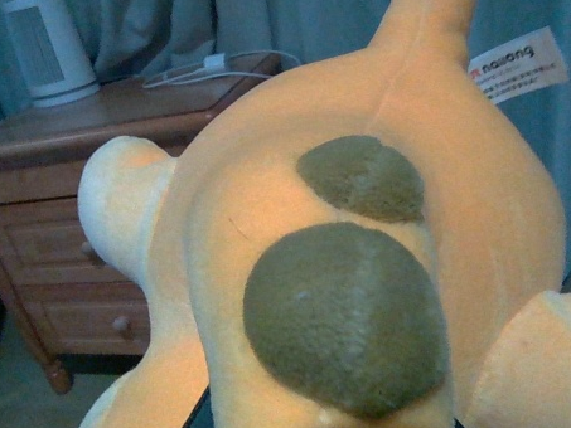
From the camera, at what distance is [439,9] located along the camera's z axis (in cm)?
17.0

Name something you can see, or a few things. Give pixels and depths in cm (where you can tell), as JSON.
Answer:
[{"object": "large orange-yellow plush animal", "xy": [385, 251], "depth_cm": 6.5}, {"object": "white paper tag", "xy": [516, 62]}]

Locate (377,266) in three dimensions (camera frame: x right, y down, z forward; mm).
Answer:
(11, 6, 63)

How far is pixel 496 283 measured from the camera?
4.72 inches

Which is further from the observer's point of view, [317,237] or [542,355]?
[542,355]

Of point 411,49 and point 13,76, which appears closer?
point 411,49

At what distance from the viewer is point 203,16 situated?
93.1 centimetres

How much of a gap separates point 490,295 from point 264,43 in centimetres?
88.2

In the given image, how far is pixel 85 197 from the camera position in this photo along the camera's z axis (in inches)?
6.67

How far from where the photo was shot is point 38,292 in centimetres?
86.2

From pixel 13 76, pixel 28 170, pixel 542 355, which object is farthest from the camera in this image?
pixel 13 76

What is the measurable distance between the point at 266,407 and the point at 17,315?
3.191ft

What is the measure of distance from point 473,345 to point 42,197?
77.4 cm

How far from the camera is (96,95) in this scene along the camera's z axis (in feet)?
3.056

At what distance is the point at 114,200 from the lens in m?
0.157

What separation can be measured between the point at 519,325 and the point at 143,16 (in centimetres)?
95.6

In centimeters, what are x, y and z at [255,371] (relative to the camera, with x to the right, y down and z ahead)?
(-0.4, 2.0, 6.3)

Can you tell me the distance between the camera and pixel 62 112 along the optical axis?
2.793ft
